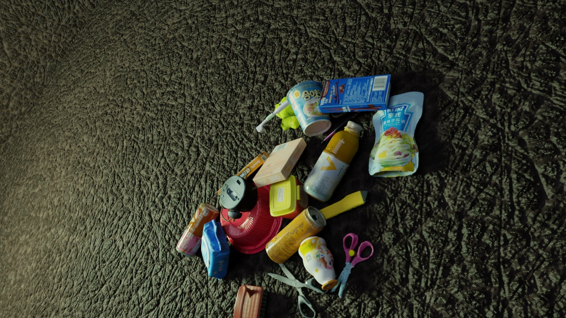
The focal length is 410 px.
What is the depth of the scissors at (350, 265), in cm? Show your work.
Opposite edges: (368, 241), (331, 291)
Actual size across the line of sight ≈ 12.7 cm
Size in the image = √((368 − 331)² + (291 − 241)²) = 62 px
Depth = focal length × actual size ÷ size in the image = 410 × 12.7 ÷ 62 = 84.0 cm
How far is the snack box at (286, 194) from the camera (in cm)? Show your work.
Opposite edges: (291, 175), (290, 219)
Actual size across the line of sight ≈ 10.3 cm
Size in the image = √((291 − 290)² + (219 − 175)²) = 44 px
Depth = focal length × actual size ÷ size in the image = 410 × 10.3 ÷ 44 = 96.0 cm
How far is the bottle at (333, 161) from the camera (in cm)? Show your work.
Opposite edges: (356, 123), (313, 197)
Actual size across the line of sight ≈ 19.3 cm
Size in the image = √((356 − 313)² + (197 − 123)²) = 86 px
Depth = focal length × actual size ÷ size in the image = 410 × 19.3 ÷ 86 = 92.0 cm
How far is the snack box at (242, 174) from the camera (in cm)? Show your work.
Opposite edges: (219, 194), (267, 152)
Actual size across the line of sight ≈ 16.7 cm
Size in the image = √((267 − 219)² + (194 − 152)²) = 64 px
Depth = focal length × actual size ÷ size in the image = 410 × 16.7 ÷ 64 = 107.0 cm
